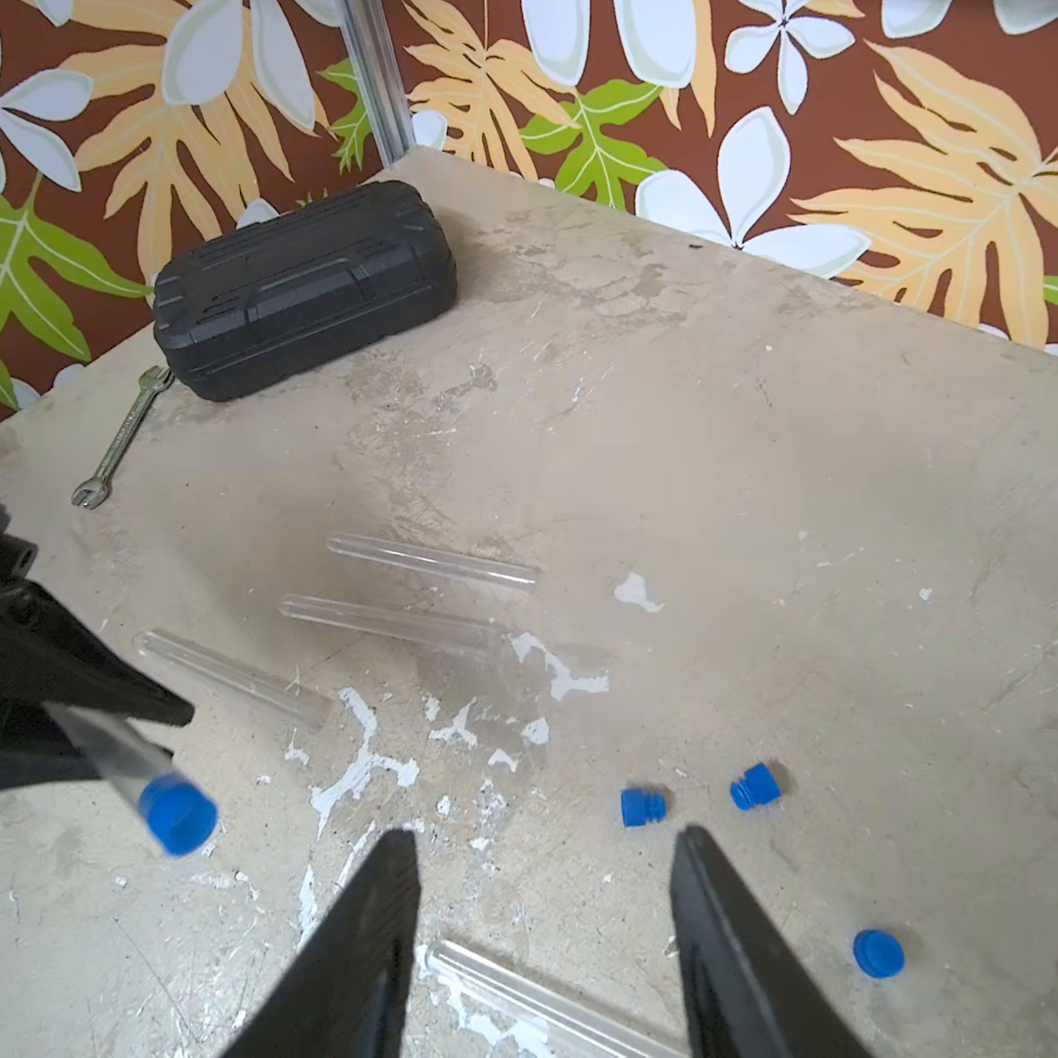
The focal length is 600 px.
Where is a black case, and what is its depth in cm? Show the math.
Position in the image: (338, 274)
Endpoints: (161, 346), (441, 229)
Span in the image = √((441 - 161)² + (346 - 229)²) = 303 px
Physical span ≈ 24.1 cm
Distance from the camera = focal length × physical span / span in the image = 600 × 24.1 / 303 = 47.7 cm
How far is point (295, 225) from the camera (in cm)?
53.6
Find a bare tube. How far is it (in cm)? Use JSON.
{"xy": [379, 550], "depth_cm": 40.2}
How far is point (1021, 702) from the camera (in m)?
0.305
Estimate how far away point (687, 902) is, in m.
0.085
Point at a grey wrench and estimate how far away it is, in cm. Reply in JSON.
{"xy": [94, 490], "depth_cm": 47.9}
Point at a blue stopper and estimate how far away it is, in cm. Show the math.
Position in the image: (178, 810)
Endpoints: (147, 785), (204, 841)
Span in the image = √((204 - 147)² + (841 - 785)²) = 80 px
Physical span ≈ 2.3 cm
Distance from the camera = focal length × physical span / span in the image = 600 × 2.3 / 80 = 17.2 cm
